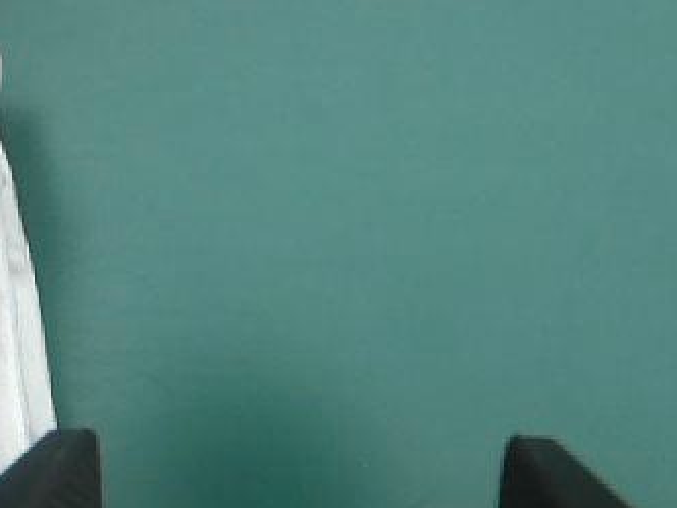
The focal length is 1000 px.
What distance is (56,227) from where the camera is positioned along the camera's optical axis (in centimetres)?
31.2

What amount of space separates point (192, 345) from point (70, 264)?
0.151 feet

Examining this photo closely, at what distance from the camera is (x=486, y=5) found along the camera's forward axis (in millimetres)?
337

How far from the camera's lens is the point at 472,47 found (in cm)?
33.4

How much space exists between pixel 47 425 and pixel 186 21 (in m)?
0.136

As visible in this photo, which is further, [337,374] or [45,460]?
[337,374]

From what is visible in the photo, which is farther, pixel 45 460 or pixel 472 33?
pixel 472 33

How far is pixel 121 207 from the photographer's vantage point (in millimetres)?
315

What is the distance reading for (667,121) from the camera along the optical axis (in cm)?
33.6

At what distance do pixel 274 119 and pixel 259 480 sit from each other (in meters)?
0.114

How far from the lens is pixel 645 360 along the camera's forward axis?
321 millimetres

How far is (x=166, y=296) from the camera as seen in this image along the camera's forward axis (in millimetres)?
312

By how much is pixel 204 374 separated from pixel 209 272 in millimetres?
32

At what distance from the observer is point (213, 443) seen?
305 mm

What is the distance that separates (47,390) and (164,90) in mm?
102

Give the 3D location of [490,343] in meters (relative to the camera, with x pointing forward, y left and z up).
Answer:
(0.318, -0.047, -0.028)

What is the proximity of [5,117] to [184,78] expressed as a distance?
0.191 feet

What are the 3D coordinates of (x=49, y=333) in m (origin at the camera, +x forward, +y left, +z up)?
(0.306, 0.089, -0.024)

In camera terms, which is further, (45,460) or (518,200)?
(518,200)

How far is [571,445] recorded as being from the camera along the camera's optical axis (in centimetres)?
31.5

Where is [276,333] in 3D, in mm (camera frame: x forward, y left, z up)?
(313, 19, -25)
